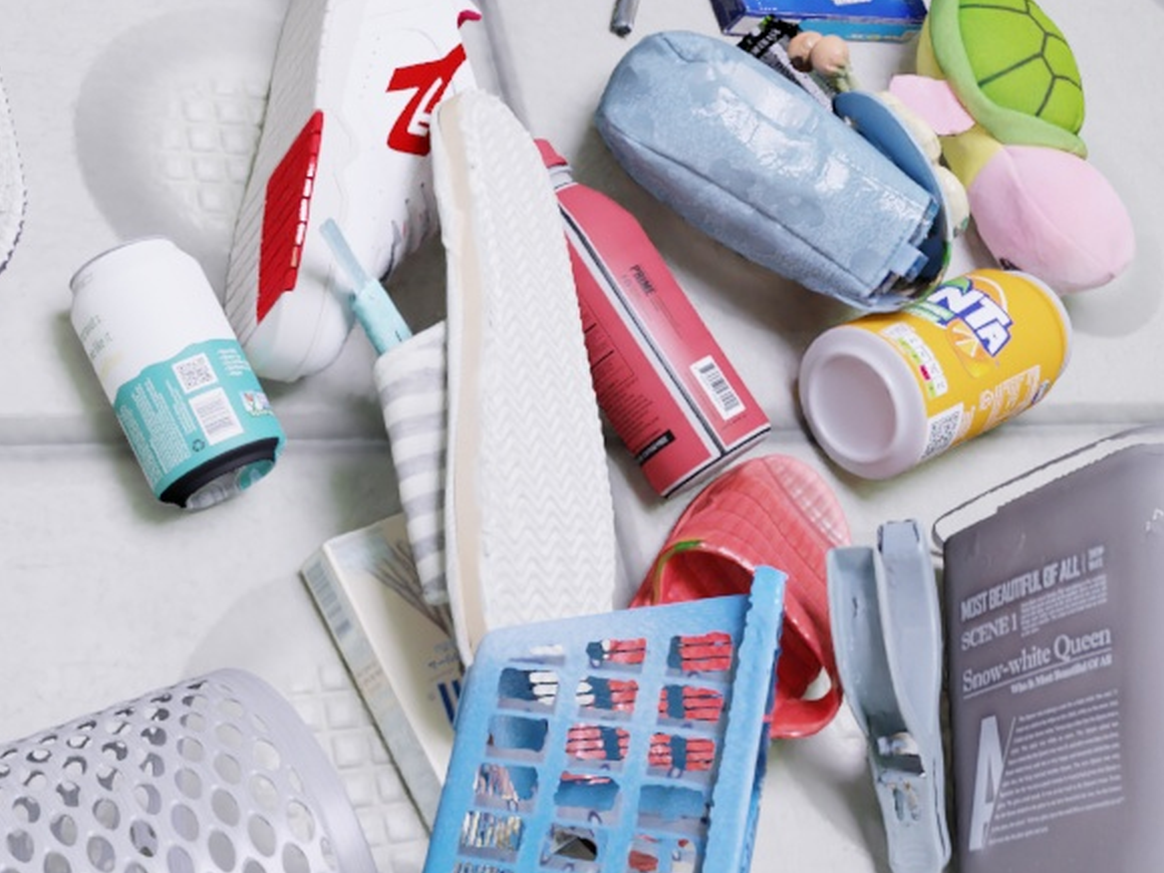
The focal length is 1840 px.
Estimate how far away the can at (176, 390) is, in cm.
73.0
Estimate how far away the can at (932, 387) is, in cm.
94.1
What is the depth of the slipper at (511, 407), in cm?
76.0
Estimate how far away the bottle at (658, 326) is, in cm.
86.0
